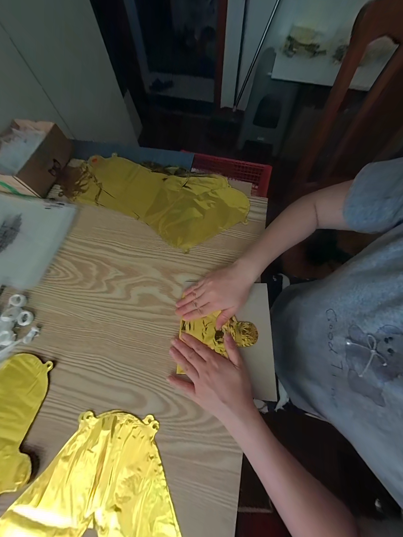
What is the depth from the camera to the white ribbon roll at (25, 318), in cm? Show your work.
Opposite edges: (16, 317), (34, 317)
Real size across the line of sight ≈ 3.3 cm
Apparent size = 34 - 16 = 18 px
Focal length ≈ 180 px
Depth = focal length * real size / apparent size = 180 * 3.3 / 18 = 33.0 cm
